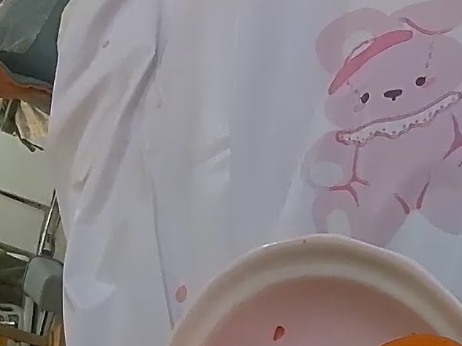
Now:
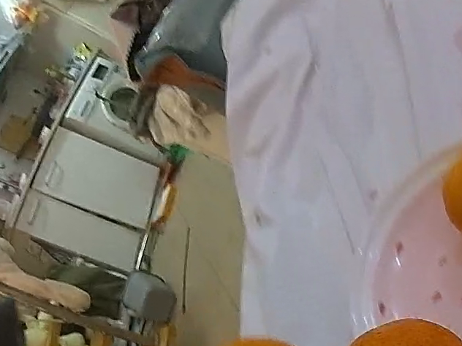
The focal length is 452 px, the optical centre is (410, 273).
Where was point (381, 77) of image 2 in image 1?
[214, 94]
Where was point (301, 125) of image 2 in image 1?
[120, 159]
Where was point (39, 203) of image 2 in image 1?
out of view
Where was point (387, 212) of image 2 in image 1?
[185, 345]
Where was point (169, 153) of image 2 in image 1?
hidden
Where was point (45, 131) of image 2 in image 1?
out of view
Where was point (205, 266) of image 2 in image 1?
hidden
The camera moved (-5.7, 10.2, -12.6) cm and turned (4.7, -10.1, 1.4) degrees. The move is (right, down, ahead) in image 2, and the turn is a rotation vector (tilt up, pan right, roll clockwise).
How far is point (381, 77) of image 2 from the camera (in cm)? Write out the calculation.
Match in image 1: (214, 94)
Lens distortion: too large to triangulate
Depth: about 41.9 cm
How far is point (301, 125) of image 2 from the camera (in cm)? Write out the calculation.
Match in image 1: (120, 159)
Lens distortion: too large to triangulate
Depth: about 46.2 cm
